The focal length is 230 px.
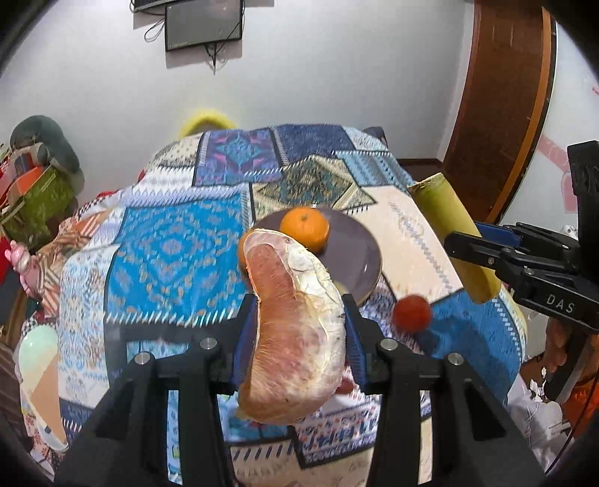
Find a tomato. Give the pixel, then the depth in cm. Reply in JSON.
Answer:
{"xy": [411, 312], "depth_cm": 23.1}

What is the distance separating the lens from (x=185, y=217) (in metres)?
0.376

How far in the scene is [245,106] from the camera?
1.128 m

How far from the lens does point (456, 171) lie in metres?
1.723

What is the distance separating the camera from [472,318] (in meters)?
0.253

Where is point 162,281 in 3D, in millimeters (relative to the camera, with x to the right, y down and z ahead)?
(-184, 52, 264)

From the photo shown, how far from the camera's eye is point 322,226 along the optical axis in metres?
0.301

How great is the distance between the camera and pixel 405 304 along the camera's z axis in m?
0.240

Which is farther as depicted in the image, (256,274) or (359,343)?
(256,274)

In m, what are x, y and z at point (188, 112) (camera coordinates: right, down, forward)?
(-0.619, -0.717, 1.024)

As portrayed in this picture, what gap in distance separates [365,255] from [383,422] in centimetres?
27.9

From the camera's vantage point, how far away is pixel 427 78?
1.276 metres

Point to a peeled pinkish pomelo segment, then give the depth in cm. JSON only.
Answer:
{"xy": [295, 337], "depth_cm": 9.8}

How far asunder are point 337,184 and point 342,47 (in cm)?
119.0

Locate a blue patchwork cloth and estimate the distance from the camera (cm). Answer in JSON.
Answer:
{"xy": [176, 254], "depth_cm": 30.0}

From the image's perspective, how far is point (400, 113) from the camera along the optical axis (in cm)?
147.1

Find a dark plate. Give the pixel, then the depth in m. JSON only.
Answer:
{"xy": [355, 258], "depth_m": 0.317}

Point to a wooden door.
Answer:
[498,112]

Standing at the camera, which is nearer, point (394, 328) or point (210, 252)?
point (394, 328)

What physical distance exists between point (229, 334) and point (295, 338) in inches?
1.25

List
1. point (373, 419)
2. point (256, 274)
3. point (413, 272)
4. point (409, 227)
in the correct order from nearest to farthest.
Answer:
1. point (256, 274)
2. point (373, 419)
3. point (413, 272)
4. point (409, 227)

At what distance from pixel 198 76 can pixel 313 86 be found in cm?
67.7
